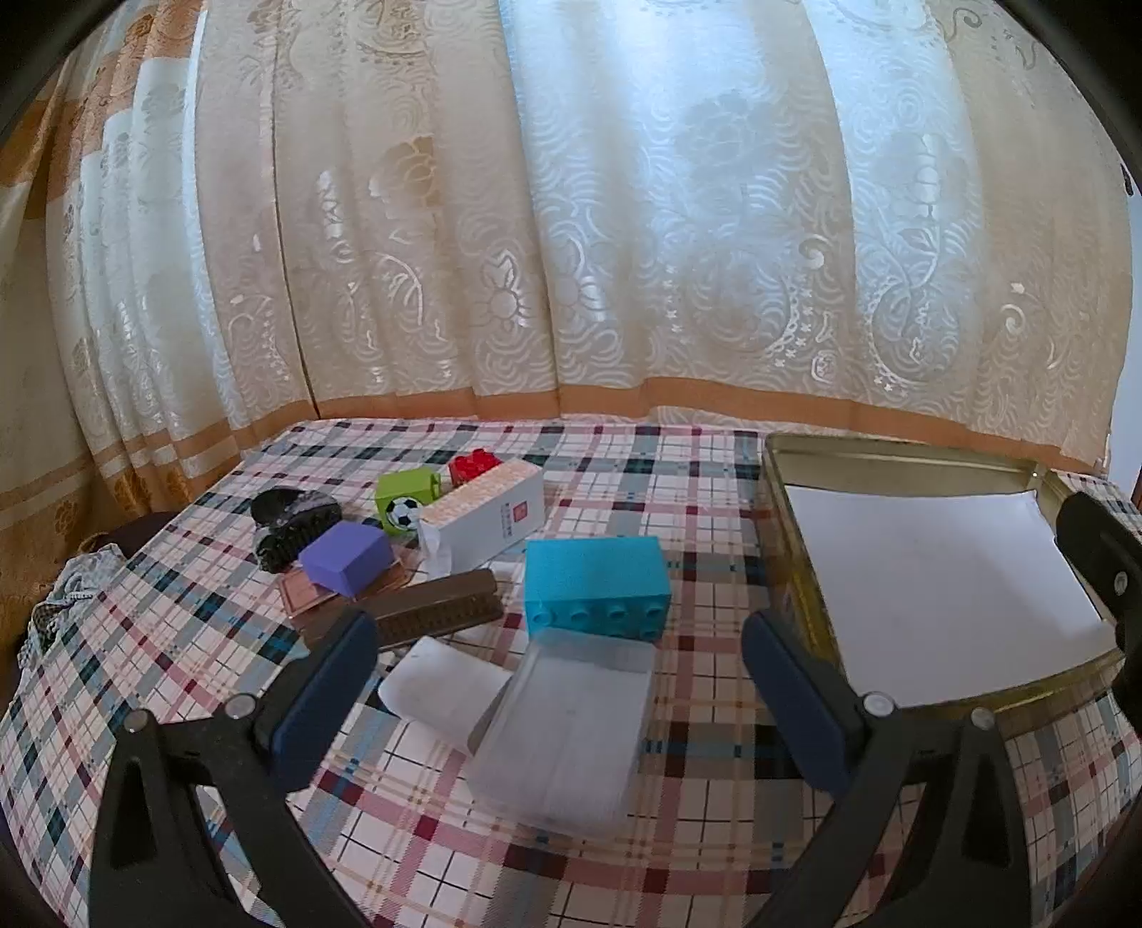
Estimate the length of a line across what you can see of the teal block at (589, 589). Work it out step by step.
True span ≈ 6.3 cm
Edge pixels: (524, 589), (670, 589)
Apparent span = 670 − 524 = 146 px
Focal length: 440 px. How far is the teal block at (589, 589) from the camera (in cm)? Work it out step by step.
Depth = focal length × true span / apparent span = 440 × 6.3 / 146 = 19.0 cm
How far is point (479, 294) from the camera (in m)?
0.360
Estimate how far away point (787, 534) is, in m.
0.180
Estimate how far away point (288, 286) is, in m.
0.391
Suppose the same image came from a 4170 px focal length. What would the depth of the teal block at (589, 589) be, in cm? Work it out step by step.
Depth = focal length × true span / apparent span = 4170 × 6.3 / 146 = 179.9 cm
